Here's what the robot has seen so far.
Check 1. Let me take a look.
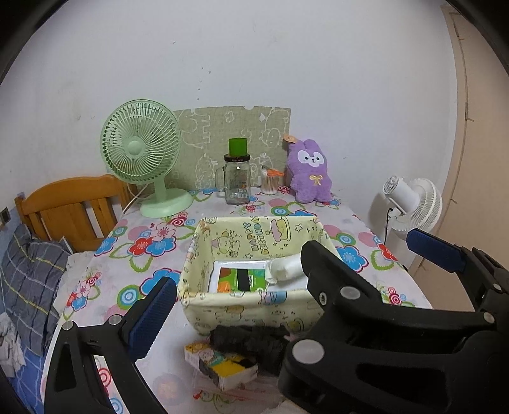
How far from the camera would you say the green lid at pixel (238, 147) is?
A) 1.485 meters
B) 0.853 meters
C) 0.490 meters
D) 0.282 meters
C)
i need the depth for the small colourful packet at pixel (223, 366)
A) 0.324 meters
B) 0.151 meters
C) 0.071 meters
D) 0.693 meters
B)
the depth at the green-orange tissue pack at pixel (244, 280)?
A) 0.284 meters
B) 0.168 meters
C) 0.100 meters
A)
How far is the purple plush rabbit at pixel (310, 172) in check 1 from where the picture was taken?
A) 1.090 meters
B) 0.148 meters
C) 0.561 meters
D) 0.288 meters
C)
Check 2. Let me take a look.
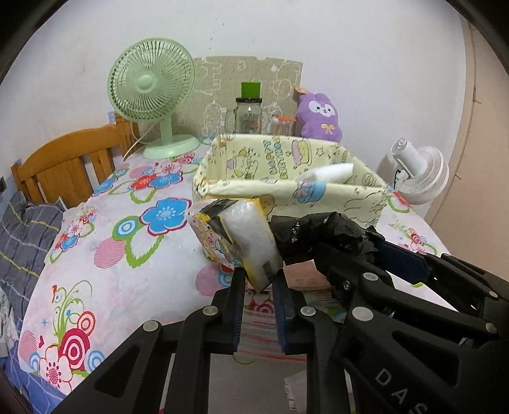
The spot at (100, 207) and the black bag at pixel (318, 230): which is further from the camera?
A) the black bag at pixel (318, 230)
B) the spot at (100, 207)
B)
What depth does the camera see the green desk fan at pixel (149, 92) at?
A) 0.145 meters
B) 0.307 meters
B)
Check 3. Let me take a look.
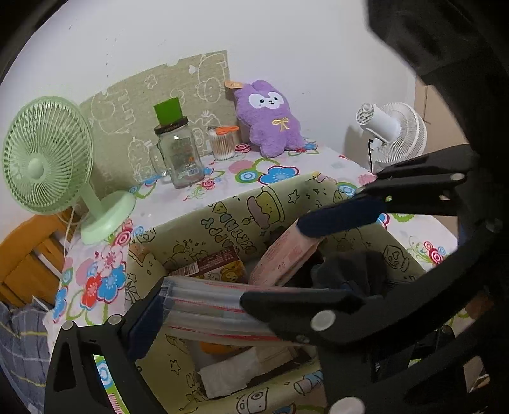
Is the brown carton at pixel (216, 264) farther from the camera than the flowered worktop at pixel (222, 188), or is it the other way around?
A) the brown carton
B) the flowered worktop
B)
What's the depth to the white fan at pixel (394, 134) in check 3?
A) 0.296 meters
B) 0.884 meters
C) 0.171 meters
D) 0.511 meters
D)
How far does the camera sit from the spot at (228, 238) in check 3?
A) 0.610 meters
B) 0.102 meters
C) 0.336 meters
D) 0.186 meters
D)
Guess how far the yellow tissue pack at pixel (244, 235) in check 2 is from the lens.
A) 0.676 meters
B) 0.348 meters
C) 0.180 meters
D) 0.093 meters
D)
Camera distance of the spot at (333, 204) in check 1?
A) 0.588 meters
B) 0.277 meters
A)
